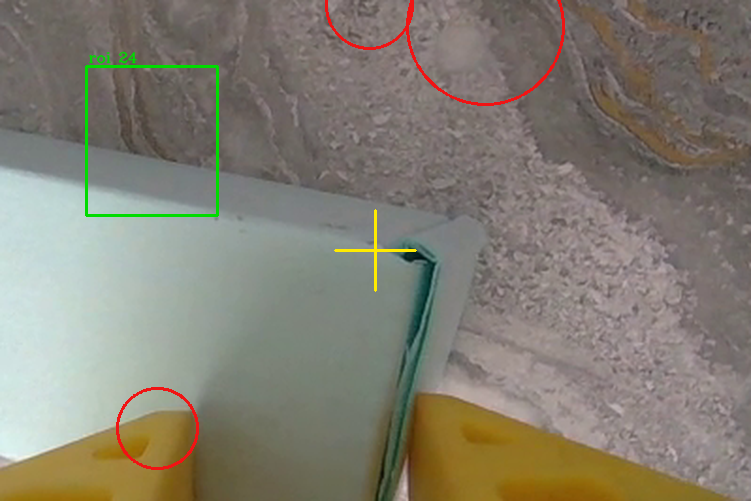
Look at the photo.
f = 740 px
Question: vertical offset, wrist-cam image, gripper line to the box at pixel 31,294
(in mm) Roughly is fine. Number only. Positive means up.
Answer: 12

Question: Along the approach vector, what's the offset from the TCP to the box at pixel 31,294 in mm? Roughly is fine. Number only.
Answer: 15

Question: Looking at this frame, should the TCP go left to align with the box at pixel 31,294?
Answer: yes

